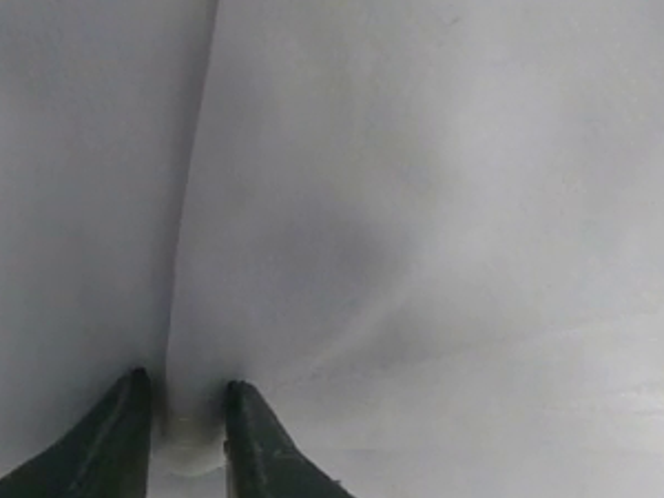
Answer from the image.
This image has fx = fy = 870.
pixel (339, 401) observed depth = 157 millimetres.
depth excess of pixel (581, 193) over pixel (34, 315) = 20 millimetres.
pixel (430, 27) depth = 122 millimetres.
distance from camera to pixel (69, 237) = 123 millimetres.
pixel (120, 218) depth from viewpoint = 124 millimetres.
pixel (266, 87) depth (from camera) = 120 millimetres.
